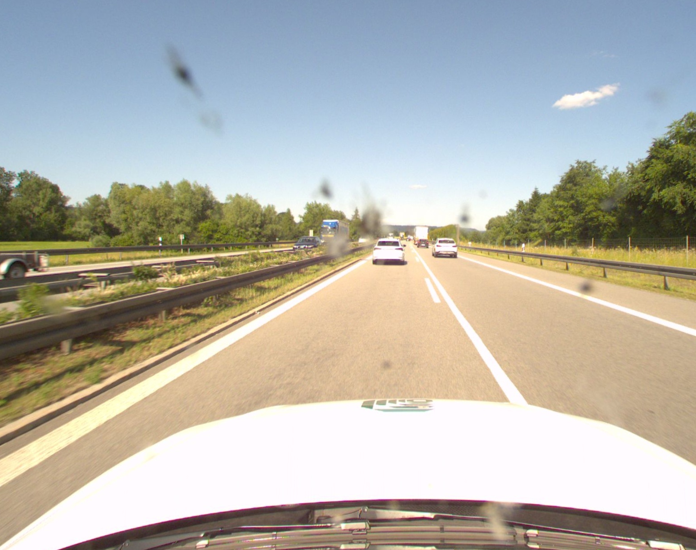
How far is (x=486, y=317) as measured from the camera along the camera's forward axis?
7984 millimetres

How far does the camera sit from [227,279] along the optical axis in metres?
9.12

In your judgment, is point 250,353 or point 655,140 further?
point 655,140

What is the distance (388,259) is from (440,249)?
39.7ft

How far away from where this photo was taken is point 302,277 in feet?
47.3

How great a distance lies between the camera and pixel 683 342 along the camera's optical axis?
19.3 feet

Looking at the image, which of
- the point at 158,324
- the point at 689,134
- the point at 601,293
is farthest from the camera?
the point at 689,134

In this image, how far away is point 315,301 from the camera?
1050 centimetres

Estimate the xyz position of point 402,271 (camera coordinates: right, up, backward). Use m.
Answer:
(2.48, 0.17, -19.02)

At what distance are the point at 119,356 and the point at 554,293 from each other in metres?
10.0

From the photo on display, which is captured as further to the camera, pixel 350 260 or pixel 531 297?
pixel 350 260

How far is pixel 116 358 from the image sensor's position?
18.0 ft

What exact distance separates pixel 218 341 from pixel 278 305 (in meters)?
3.18

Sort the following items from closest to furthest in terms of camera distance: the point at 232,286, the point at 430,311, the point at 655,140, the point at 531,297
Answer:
the point at 430,311 → the point at 232,286 → the point at 531,297 → the point at 655,140

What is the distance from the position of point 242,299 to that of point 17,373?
5211 millimetres

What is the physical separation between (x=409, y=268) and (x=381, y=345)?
15.2 meters

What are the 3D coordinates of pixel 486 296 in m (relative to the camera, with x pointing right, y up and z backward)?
(3.55, -0.53, -10.86)

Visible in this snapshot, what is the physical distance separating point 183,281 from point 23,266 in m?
8.66

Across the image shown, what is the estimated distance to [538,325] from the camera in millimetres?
7187

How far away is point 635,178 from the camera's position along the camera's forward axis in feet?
173

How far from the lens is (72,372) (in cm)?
495

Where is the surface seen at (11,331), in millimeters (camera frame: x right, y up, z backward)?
(-3009, -476, -4348)
